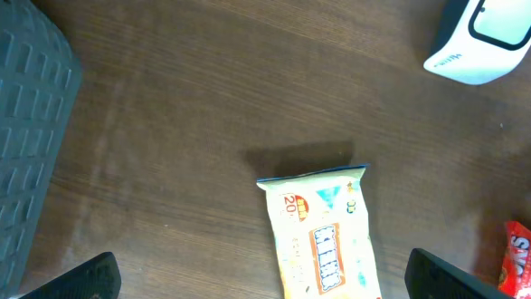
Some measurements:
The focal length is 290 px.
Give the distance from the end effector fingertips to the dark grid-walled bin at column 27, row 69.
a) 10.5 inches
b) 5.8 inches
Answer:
a) 10.5 inches
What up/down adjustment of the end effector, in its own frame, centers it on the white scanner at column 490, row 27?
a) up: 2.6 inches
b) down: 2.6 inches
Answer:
a) up: 2.6 inches
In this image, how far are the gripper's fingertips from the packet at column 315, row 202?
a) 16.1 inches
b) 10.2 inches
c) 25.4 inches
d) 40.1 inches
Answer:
b) 10.2 inches
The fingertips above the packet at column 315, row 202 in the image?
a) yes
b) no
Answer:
b) no
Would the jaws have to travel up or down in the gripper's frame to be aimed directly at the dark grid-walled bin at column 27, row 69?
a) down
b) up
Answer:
b) up
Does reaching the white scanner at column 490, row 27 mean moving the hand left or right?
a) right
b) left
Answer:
a) right
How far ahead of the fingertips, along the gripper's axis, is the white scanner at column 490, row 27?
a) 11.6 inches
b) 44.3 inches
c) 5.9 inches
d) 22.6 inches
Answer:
a) 11.6 inches
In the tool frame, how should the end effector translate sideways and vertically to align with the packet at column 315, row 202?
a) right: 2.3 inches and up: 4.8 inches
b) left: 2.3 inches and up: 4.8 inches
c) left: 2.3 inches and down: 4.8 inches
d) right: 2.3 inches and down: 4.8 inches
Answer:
d) right: 2.3 inches and down: 4.8 inches
